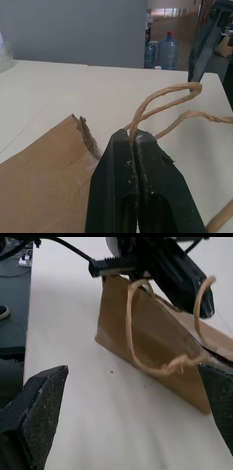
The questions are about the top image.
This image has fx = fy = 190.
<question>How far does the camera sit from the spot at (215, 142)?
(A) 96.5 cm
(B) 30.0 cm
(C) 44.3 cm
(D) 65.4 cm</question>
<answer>(B) 30.0 cm</answer>
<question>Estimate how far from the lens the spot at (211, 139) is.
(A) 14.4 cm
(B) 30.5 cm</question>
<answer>(B) 30.5 cm</answer>
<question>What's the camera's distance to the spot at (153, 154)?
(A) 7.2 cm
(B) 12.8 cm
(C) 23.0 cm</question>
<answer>(A) 7.2 cm</answer>
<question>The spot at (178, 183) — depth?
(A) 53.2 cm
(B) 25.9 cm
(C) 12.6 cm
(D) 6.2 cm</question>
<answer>(D) 6.2 cm</answer>
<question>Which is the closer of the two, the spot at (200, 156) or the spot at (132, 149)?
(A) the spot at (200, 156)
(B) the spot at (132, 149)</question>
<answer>(B) the spot at (132, 149)</answer>
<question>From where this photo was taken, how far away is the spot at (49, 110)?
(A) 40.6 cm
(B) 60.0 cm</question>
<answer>(A) 40.6 cm</answer>
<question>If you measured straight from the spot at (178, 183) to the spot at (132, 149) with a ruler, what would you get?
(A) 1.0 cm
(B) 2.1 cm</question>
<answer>(B) 2.1 cm</answer>
